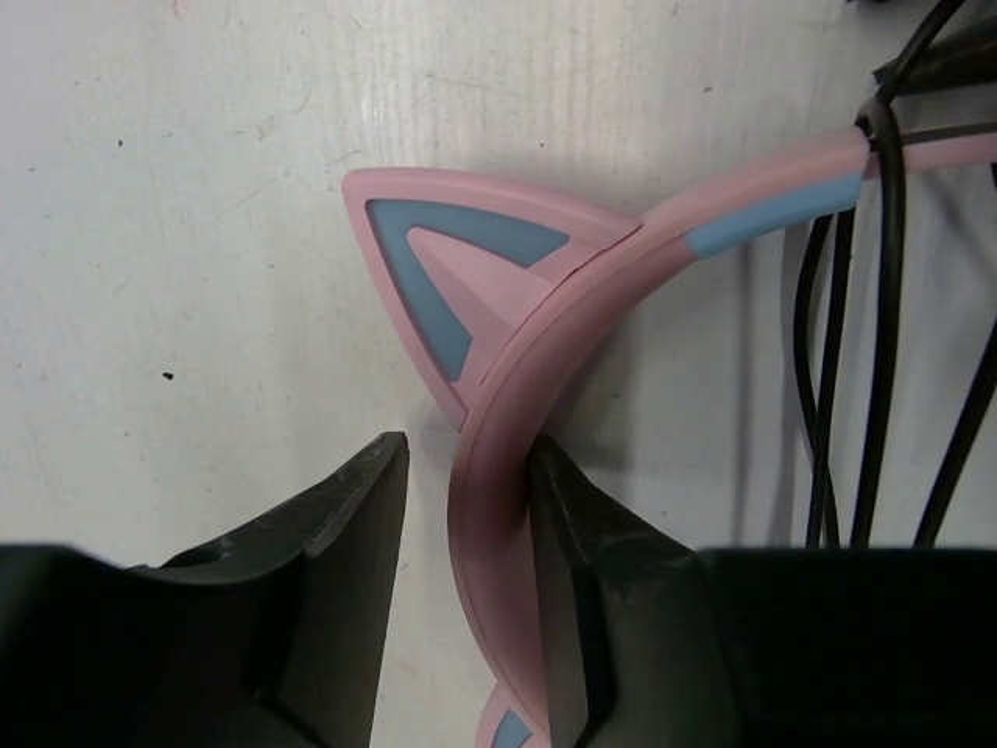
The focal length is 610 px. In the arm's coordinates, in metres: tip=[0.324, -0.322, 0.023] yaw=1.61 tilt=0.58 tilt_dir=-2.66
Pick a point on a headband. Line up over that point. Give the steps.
Headband: at (514, 390)
Spot straight below the gripper: (464, 448)
Error right in the image ≈ 0.018 m
Error up in the image ≈ 0.025 m
Image right, in the arm's axes = (cos(yaw), sin(yaw)) = (cos(1.61), sin(1.61)) = (-0.039, 0.999)
Image up, in the arm's axes = (-sin(yaw), cos(yaw)) = (-0.999, -0.039)
Move = error right × image right + error up × image up = 0.018 × (-0.039, 0.999) + 0.025 × (-0.999, -0.039) = (-0.026, 0.017) m
Target = tip + move = (0.324, -0.322) + (-0.026, 0.017) = (0.298, -0.305) m
Distance to move = √((-0.026)² + 0.017²) = 0.031 m
Already lined up (within 0.02 m)? 0.031 ≥ 0.02, so no
